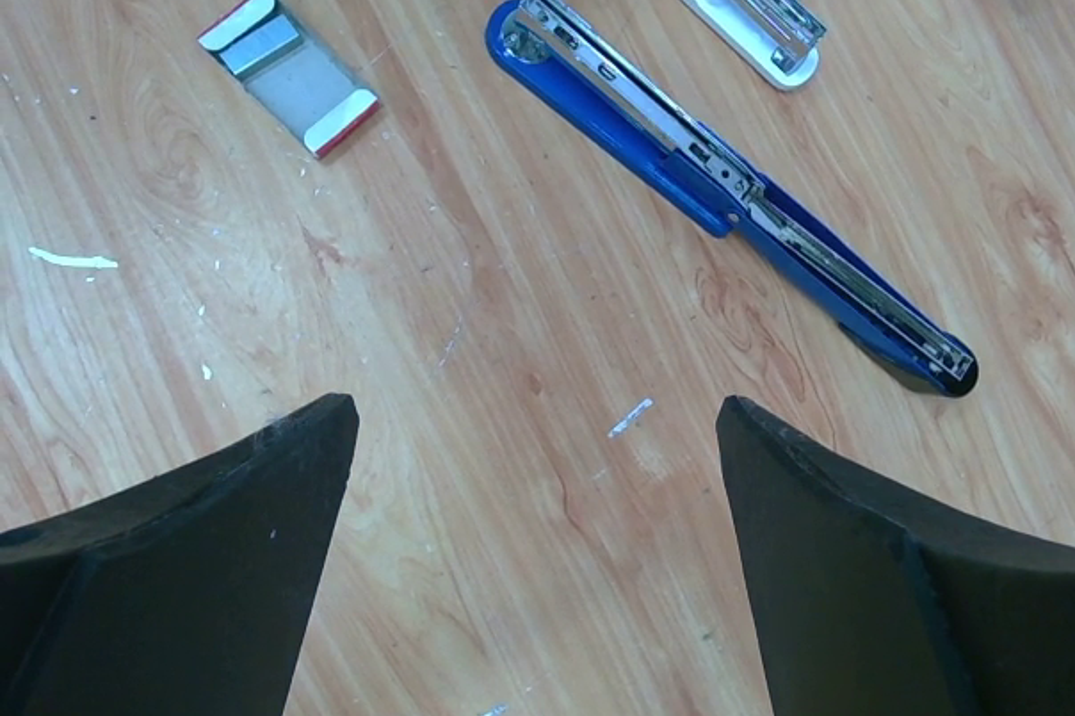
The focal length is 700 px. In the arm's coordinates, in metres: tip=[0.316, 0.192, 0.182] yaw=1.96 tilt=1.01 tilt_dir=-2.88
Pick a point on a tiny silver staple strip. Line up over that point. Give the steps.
Tiny silver staple strip: at (629, 417)
Where the gripper would land: (470, 414)
Offset right in the picture ≈ 0.074 m
Offset up in the picture ≈ -0.001 m
Picture right, in the arm's axes = (cos(yaw), sin(yaw)) = (cos(1.96), sin(1.96)) = (-0.379, 0.925)
Picture up, in the arm's axes = (-sin(yaw), cos(yaw)) = (-0.925, -0.379)
Move = offset right * picture right + offset up * picture up = 0.074 * (-0.379, 0.925) + (-0.001) * (-0.925, -0.379) = (-0.027, 0.069) m
Target = tip + move = (0.316, 0.192) + (-0.027, 0.069) = (0.289, 0.261) m
Length of the move = sqrt((-0.027)^2 + 0.069^2) = 0.074 m
Lined up before moving (within 0.02 m)? 0.074 >= 0.02, so no
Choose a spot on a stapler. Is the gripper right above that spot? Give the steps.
Stapler: at (711, 193)
Where the gripper would land: (470, 414)
Offset right in the picture ≈ 0.107 m
Offset up in the picture ≈ 0.102 m
Picture right, in the arm's axes = (cos(yaw), sin(yaw)) = (cos(1.96), sin(1.96)) = (-0.379, 0.925)
Picture up, in the arm's axes = (-sin(yaw), cos(yaw)) = (-0.925, -0.379)
Move = offset right * picture right + offset up * picture up = 0.107 * (-0.379, 0.925) + 0.102 * (-0.925, -0.379) = (-0.135, 0.060) m
Target = tip + move = (0.316, 0.192) + (-0.135, 0.060) = (0.181, 0.252) m
Length of the move = sqrt((-0.135)^2 + 0.060^2) = 0.148 m
Lined up (within 0.02 m)? 0.148 >= 0.02, so no
